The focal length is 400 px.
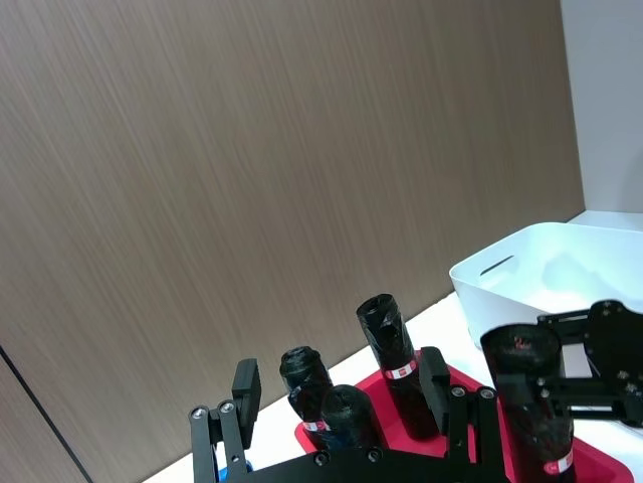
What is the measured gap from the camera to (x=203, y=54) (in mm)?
482

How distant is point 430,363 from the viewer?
0.167 metres

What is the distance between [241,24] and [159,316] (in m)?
0.382

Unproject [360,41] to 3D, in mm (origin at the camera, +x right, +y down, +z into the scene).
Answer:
(53, -281, 569)

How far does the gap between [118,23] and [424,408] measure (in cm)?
53.9

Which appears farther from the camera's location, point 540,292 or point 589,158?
point 589,158

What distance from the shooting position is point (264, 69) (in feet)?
1.695

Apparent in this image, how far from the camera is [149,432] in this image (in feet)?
1.666

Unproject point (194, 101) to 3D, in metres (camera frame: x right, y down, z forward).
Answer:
(-0.158, -0.166, 0.485)

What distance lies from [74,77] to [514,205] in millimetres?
721

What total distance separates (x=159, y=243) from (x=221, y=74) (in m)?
0.223

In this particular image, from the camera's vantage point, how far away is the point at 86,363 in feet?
1.531

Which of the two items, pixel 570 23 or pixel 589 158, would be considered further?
pixel 589 158

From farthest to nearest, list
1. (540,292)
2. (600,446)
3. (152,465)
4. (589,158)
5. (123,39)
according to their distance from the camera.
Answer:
(589,158) → (540,292) → (152,465) → (123,39) → (600,446)

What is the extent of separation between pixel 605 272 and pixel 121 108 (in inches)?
25.43

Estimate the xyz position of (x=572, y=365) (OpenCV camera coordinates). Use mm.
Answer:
(256, 133, 404)

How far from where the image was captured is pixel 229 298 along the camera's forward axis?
534 mm

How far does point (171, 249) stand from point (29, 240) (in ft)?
0.482

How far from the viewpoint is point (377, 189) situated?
61.4 centimetres

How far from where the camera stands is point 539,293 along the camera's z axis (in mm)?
596

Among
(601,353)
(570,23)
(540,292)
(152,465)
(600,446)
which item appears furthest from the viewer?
(570,23)

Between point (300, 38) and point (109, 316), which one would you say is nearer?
point (109, 316)

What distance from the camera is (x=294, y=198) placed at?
0.557 meters
